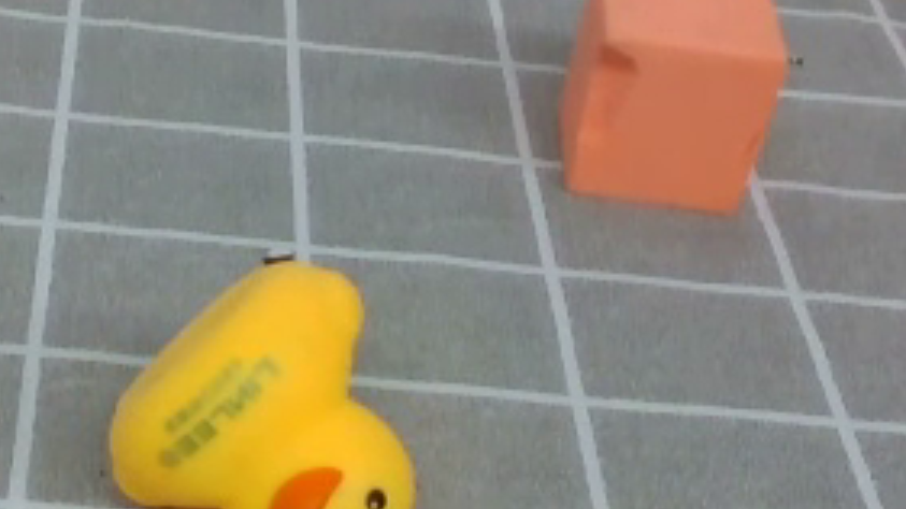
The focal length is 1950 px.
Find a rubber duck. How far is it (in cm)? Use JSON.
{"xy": [262, 442], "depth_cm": 29.8}
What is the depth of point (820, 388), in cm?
37.1
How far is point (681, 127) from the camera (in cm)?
39.7
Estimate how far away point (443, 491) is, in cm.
33.4
